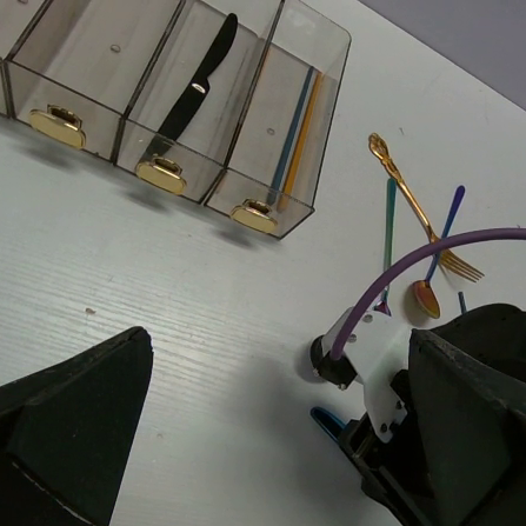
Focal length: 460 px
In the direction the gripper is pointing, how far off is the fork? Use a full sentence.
Looking down the gripper's axis, the fingertips are behind the fork by 27.3 centimeters.
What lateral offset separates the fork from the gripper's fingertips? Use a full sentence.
The sideways correction needed to align the end effector with the fork is 18.1 centimeters right.
